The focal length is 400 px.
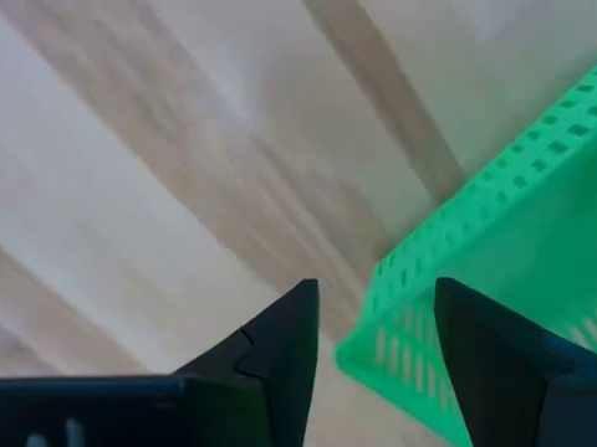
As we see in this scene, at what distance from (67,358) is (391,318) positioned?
0.195 m

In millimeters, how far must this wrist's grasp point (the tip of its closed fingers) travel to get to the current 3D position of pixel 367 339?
32

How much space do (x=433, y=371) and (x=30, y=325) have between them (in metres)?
0.208

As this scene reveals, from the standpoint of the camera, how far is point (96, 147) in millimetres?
176

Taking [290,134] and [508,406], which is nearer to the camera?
[508,406]

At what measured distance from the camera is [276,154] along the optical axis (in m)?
0.168

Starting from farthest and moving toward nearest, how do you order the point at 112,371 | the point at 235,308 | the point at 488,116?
the point at 112,371
the point at 235,308
the point at 488,116

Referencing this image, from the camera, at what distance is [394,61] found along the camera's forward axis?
146mm

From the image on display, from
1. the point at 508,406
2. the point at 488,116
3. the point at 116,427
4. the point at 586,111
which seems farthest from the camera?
the point at 488,116

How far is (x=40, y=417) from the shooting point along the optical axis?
39mm

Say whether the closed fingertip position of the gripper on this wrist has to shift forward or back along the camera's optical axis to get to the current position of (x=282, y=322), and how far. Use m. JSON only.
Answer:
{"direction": "back", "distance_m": 0.029}

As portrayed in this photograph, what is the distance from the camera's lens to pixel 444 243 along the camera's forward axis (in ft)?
0.427

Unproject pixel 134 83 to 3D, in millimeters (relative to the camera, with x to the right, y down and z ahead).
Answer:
(-62, -54, 162)

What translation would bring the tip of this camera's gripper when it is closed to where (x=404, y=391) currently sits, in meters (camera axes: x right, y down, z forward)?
(0.017, 0.040, 0.032)

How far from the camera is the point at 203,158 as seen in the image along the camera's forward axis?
6.79 inches

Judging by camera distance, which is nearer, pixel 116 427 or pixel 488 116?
pixel 116 427

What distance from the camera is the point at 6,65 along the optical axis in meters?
0.165

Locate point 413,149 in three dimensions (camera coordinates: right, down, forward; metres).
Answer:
(0.047, -0.030, 0.159)

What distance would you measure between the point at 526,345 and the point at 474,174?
111 mm

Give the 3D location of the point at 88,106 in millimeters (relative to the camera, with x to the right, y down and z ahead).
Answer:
(-82, -47, 168)

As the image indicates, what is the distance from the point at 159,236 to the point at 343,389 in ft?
0.424

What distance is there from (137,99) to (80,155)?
0.122 feet

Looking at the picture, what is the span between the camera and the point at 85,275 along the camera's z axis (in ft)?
0.680

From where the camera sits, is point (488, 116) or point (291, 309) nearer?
point (291, 309)

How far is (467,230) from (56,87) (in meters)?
0.163

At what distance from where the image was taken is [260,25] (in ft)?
0.481

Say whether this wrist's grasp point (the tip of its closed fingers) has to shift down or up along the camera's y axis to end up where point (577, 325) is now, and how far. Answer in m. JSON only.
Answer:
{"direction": "down", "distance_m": 0.028}
